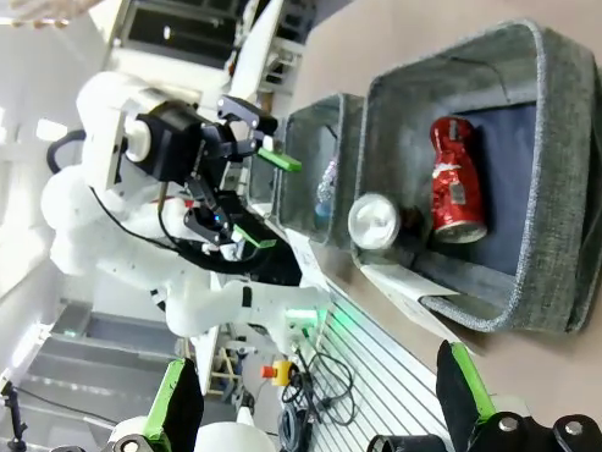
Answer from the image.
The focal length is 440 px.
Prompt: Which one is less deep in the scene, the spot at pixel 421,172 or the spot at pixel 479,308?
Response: The spot at pixel 479,308

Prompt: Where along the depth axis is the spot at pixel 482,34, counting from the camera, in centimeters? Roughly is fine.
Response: 30 cm

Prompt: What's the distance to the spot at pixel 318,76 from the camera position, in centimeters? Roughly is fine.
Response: 112 cm

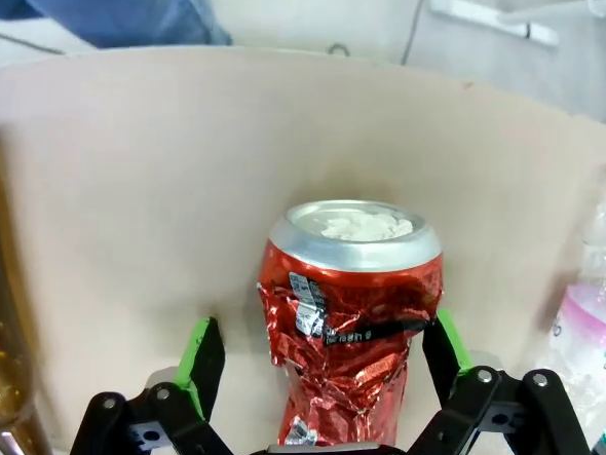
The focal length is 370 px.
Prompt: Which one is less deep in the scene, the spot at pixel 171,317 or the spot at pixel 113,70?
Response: The spot at pixel 113,70

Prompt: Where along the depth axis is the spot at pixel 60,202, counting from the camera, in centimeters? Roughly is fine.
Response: 12 cm

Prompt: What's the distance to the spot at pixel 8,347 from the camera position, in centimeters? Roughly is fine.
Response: 13 cm

